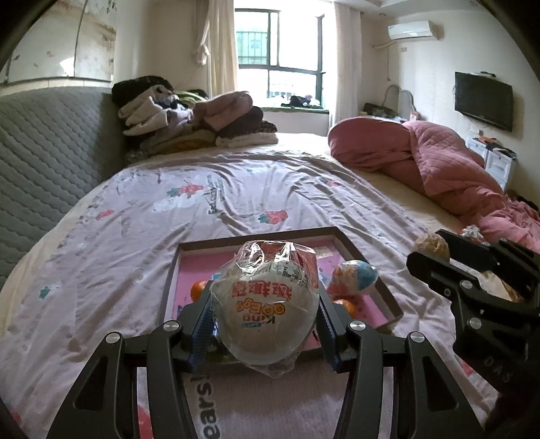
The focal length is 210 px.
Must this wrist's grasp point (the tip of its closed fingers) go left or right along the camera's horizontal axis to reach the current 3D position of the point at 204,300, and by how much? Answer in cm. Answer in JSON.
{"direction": "left", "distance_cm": 3.0}

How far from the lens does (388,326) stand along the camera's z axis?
8.25 inches

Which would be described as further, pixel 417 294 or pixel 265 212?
pixel 265 212

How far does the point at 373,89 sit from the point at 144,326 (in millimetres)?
3676

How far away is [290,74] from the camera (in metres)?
2.778

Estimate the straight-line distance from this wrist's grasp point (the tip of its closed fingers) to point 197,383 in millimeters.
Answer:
163

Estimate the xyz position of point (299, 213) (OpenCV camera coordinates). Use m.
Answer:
(0.078, -0.043, 0.495)

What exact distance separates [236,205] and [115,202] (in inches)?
16.07

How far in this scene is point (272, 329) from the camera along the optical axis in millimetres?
75

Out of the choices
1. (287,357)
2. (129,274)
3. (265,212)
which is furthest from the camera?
(265,212)

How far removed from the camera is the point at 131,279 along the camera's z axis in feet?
0.979

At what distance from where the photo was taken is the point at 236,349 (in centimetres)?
7.7

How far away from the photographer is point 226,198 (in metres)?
0.550

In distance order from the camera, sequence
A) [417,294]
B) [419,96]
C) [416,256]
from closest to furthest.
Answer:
1. [416,256]
2. [417,294]
3. [419,96]

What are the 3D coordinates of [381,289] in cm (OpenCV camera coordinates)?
(16.7, 8.4, 26.2)

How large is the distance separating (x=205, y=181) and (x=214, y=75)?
2.223 metres

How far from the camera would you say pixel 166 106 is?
1051 mm

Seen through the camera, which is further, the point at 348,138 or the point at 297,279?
the point at 348,138

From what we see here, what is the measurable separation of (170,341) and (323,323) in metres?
0.065

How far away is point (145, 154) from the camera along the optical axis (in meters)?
1.060

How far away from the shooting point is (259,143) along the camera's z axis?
3.830ft

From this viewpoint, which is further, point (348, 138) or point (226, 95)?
point (226, 95)

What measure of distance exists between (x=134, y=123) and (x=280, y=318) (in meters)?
1.369

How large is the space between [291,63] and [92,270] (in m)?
3.801

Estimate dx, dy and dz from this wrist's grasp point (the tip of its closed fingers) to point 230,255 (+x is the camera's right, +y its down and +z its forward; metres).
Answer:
(-0.064, 0.008, 0.234)

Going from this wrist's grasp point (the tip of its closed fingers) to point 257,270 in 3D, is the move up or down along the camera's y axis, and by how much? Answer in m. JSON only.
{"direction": "up", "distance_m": 0.018}

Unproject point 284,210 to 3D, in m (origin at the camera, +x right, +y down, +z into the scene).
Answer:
(0.043, -0.050, 0.507)
